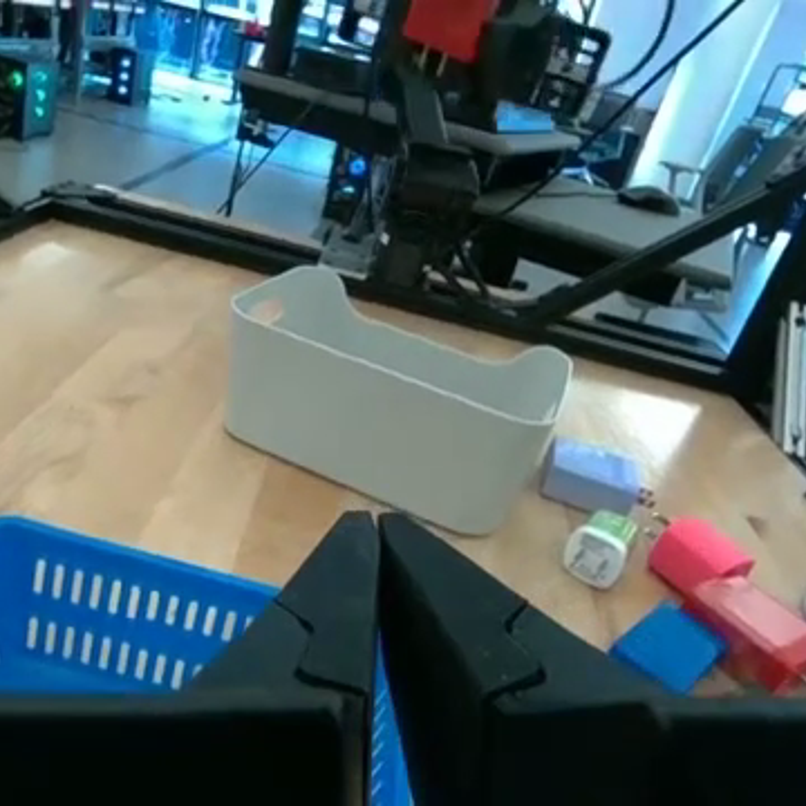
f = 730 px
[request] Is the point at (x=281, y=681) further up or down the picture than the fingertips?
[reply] Down.
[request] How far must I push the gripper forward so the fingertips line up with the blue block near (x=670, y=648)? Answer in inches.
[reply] 7.5 inches.
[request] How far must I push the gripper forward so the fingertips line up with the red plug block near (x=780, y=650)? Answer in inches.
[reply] 7.5 inches.
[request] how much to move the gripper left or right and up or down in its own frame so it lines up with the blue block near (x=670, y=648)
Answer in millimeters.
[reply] Right: 165 millimeters, down: 171 millimeters.
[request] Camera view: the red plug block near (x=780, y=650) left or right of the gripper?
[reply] Right.
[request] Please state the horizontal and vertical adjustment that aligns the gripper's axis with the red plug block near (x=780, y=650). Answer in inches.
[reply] Right: 8.6 inches, down: 6.7 inches.
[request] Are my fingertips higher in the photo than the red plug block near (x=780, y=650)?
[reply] Yes.
